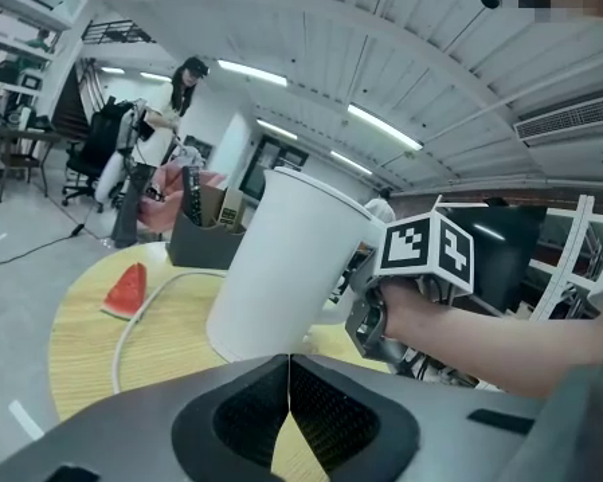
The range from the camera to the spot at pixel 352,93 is 2.88 m.
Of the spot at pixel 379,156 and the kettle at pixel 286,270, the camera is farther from the spot at pixel 379,156.
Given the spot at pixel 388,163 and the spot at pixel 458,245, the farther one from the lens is the spot at pixel 388,163.
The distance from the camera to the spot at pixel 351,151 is 5.22 m.
